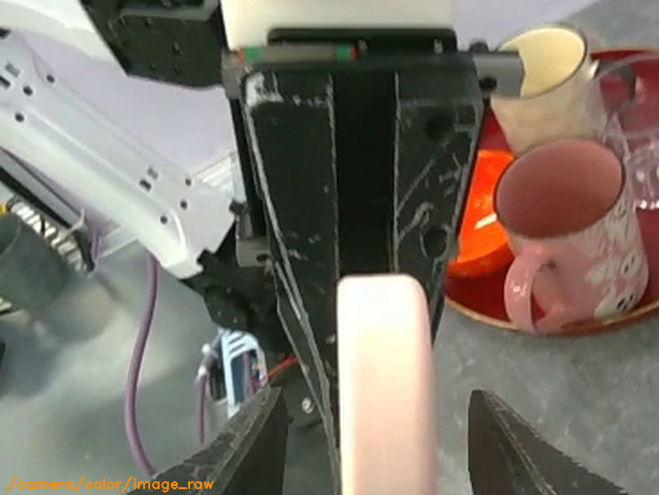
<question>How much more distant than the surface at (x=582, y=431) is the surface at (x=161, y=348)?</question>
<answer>~26 centimetres</answer>
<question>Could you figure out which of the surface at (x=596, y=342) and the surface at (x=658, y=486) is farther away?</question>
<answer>the surface at (x=596, y=342)</answer>
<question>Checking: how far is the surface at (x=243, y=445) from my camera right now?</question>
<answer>~11 centimetres</answer>
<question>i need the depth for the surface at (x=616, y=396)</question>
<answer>~47 centimetres</answer>
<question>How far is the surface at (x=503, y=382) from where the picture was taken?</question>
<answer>~52 centimetres</answer>
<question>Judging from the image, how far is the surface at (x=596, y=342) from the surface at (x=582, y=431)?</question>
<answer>~7 centimetres</answer>
